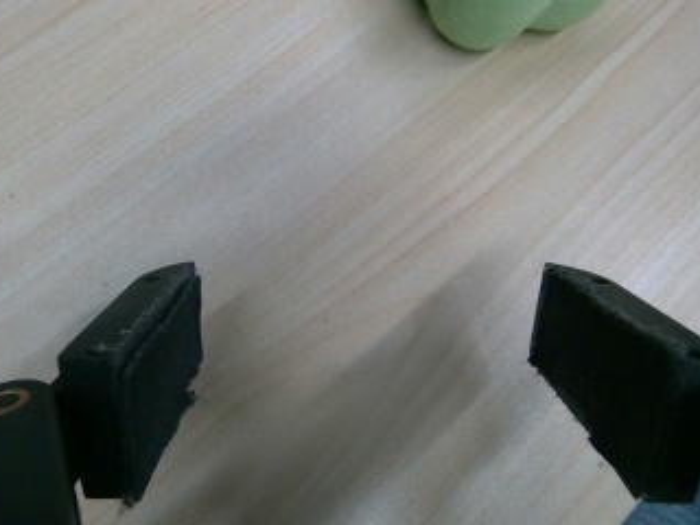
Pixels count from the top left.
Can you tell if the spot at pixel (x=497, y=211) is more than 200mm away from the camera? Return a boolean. False
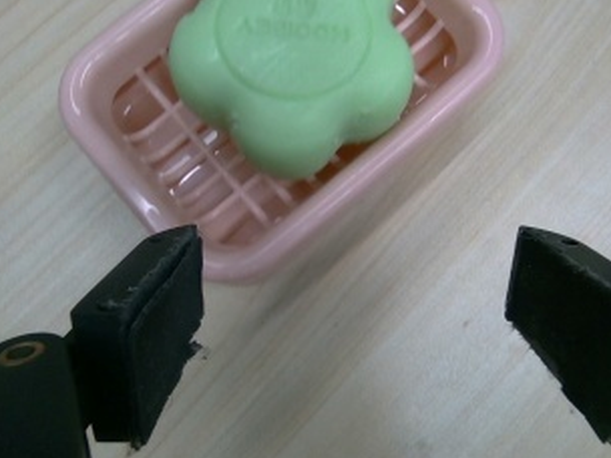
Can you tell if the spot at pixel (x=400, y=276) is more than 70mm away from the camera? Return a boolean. True
